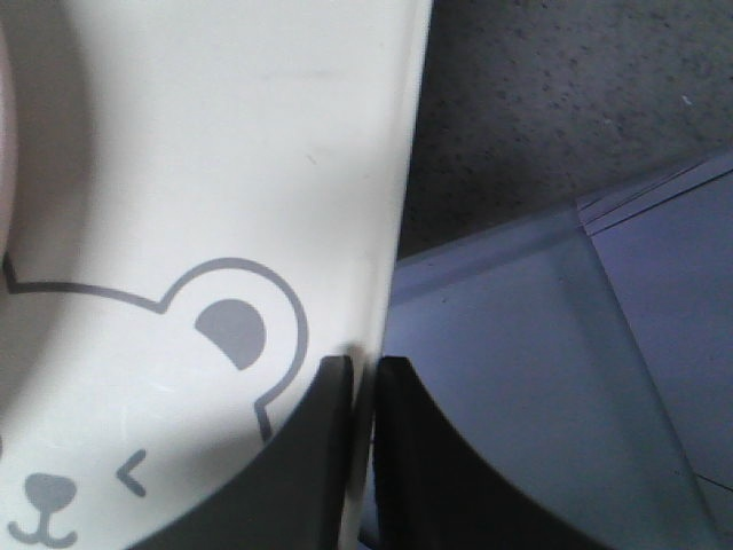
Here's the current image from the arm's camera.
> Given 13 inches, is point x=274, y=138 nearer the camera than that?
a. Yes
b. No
a
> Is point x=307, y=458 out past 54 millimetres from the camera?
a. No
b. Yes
b
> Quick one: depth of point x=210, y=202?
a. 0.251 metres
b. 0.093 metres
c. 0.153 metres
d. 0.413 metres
c
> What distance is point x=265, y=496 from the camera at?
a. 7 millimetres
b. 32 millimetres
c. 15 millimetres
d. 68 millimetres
d
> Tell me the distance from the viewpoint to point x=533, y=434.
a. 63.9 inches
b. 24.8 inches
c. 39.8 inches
c
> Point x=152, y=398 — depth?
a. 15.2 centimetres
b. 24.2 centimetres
a
